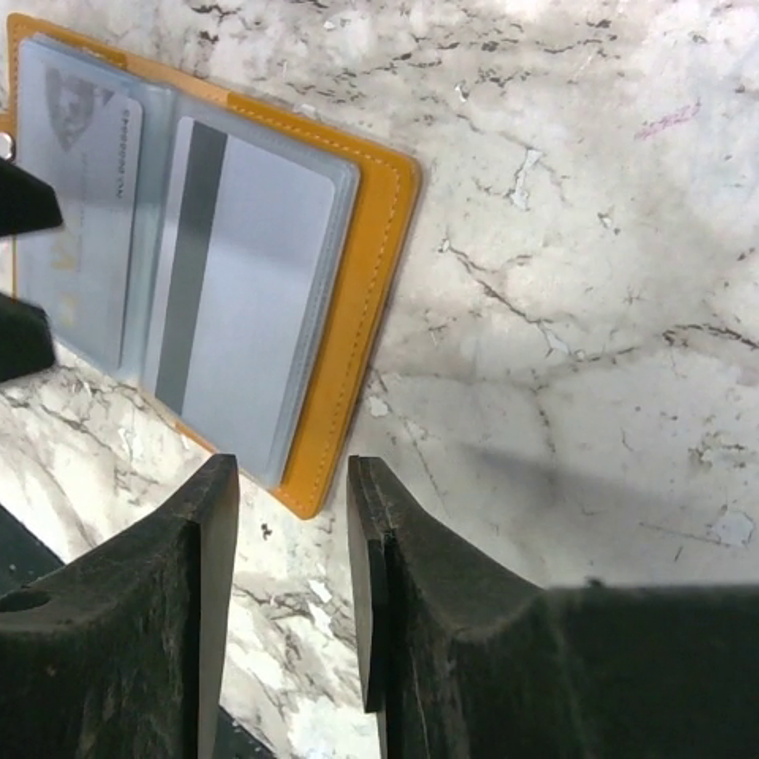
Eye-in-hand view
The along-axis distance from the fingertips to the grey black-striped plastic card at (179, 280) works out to 65 millimetres.
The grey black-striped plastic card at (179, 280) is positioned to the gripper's left.
